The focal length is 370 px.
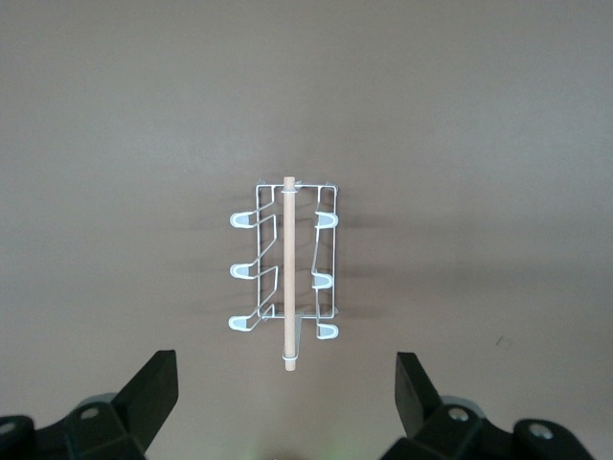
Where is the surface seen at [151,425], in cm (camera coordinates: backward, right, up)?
(-12.5, -5.4, -6.5)

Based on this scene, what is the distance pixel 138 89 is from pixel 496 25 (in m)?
0.58

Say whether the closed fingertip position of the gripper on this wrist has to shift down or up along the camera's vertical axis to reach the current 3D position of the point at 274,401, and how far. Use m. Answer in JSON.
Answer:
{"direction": "down", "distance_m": 0.245}

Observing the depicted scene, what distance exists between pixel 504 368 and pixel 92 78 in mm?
865

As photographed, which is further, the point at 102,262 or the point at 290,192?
the point at 102,262

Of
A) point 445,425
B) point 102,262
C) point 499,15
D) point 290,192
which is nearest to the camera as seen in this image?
point 445,425

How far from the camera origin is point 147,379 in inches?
4.95

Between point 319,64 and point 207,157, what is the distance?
237 millimetres

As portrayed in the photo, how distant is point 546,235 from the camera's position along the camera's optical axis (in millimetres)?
625

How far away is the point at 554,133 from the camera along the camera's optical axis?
0.60 m

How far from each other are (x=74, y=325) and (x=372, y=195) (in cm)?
58.0

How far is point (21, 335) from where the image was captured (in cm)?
67.3

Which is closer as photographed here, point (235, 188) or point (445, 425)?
point (445, 425)

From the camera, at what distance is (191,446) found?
698 mm

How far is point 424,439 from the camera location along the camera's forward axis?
0.305 ft

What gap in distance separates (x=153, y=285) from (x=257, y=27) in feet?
1.53

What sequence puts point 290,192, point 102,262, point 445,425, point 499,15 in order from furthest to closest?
point 102,262, point 499,15, point 290,192, point 445,425

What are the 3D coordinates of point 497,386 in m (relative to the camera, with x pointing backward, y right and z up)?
(-0.667, 0.341, -0.276)

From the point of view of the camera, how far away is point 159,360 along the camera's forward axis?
0.14m

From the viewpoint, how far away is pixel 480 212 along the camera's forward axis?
62.1 centimetres

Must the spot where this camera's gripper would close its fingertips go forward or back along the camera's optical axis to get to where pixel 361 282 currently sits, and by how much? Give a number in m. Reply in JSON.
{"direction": "forward", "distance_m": 0.479}

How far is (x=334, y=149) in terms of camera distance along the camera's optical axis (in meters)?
0.61

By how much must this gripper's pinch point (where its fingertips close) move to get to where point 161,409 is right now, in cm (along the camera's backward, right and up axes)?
(2.8, -4.4, -0.3)

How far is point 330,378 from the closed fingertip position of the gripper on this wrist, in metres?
0.55

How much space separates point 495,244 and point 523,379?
0.842 feet

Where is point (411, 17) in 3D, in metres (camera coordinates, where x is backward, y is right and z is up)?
(-0.579, 0.160, 0.340)

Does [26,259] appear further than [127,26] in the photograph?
Yes
